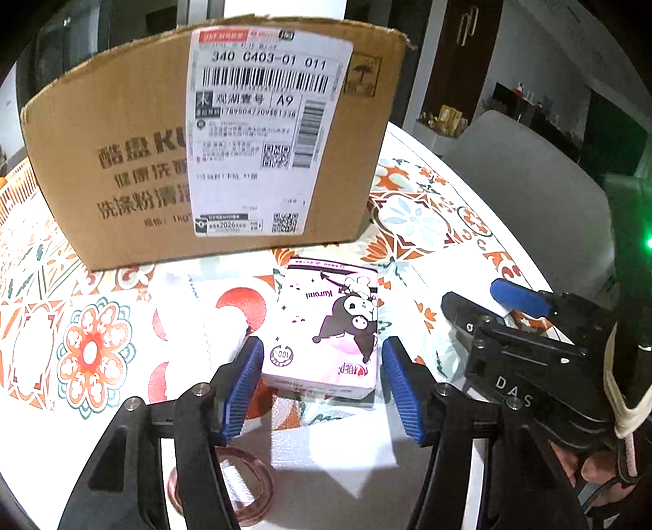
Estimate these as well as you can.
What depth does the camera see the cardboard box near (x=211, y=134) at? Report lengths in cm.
approximately 10.0 centimeters
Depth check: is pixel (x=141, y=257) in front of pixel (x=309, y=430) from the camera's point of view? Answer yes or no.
no
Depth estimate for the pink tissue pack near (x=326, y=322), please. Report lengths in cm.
approximately 11.5 centimeters
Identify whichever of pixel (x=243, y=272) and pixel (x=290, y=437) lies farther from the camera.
pixel (x=243, y=272)
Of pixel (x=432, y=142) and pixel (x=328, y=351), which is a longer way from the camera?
pixel (x=432, y=142)
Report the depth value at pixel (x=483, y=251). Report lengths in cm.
approximately 21.5 centimeters
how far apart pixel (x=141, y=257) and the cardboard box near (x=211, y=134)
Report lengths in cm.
approximately 10.8 centimeters
